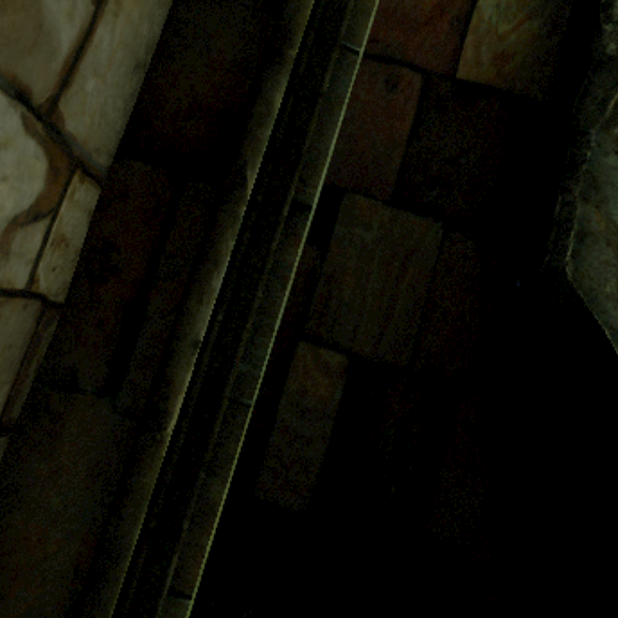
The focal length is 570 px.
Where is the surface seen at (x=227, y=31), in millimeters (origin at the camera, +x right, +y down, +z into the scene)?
(-246, -835, 1651)

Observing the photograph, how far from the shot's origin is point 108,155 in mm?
1550

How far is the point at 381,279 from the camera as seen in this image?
14.2 ft

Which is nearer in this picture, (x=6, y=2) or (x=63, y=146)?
(x=6, y=2)

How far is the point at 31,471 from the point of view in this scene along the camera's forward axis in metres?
1.56

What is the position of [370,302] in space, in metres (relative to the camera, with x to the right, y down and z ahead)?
(0.46, -0.07, 4.30)

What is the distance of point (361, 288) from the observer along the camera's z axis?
4308 millimetres

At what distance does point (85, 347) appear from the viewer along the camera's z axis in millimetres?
1585

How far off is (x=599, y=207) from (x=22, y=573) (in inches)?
149

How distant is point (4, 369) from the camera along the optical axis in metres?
1.41

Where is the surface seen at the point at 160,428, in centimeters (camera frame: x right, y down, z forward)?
(-38, 30, 152)

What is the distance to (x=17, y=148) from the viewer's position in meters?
1.14

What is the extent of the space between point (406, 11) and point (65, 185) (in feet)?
13.1

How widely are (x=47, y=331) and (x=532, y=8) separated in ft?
15.2

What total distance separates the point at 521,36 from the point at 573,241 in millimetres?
1880

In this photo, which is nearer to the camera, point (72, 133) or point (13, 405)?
point (72, 133)

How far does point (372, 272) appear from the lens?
432cm

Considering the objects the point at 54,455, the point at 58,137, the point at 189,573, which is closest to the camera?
the point at 58,137

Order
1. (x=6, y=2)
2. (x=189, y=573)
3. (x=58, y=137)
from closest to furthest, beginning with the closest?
(x=6, y=2) < (x=58, y=137) < (x=189, y=573)

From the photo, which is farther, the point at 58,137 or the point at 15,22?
the point at 58,137

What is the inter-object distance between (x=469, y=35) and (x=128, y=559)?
4.46m

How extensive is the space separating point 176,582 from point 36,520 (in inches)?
16.2

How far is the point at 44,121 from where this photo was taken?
1223mm
